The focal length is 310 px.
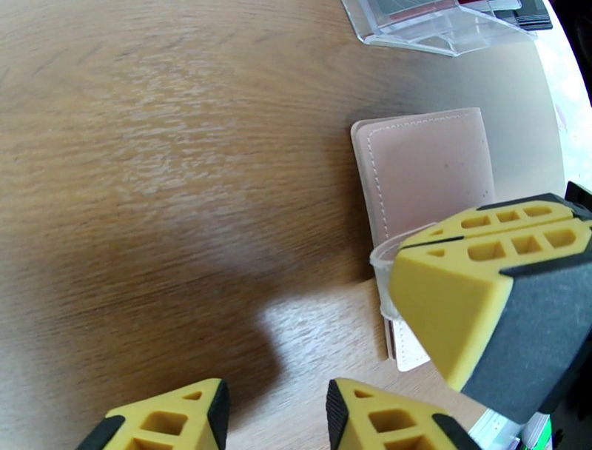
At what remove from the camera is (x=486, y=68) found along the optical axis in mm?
171

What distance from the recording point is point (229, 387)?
0.09 meters

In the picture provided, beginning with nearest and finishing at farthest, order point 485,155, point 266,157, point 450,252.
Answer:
point 450,252 → point 266,157 → point 485,155

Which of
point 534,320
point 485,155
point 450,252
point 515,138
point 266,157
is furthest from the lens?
point 515,138

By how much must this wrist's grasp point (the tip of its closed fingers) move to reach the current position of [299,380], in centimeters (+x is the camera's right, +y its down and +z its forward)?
(0.4, 0.5, 1.3)

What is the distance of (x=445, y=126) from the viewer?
4.14 inches

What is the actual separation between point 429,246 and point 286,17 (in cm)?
9.1

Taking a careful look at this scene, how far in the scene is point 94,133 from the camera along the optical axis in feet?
0.22

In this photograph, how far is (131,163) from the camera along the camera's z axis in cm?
7.4

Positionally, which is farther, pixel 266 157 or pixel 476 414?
pixel 476 414

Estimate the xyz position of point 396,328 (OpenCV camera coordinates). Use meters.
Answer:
(0.046, 0.039, 0.117)

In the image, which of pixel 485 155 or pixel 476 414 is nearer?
pixel 485 155

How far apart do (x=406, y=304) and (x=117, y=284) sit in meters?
0.08

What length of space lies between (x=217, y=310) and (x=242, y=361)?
2.0 cm

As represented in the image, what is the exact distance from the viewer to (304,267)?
0.10 meters

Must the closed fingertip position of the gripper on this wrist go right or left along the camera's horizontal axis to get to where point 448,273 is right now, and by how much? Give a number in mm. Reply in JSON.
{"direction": "right", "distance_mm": 36}

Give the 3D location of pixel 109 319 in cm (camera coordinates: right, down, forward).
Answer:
(-4.7, 2.4, 7.3)

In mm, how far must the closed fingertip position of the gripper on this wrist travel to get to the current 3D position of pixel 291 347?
14

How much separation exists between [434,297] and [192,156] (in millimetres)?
73

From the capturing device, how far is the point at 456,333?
61 millimetres

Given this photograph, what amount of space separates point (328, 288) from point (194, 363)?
0.169 ft

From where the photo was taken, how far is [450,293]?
6.4cm

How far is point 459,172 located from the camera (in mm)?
110

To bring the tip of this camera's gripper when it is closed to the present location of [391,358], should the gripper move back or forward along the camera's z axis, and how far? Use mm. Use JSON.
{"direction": "forward", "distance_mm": 35}

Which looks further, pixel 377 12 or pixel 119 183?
pixel 377 12

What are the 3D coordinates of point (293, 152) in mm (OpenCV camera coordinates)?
(3, -25, 96)

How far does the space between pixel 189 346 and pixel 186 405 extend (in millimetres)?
19
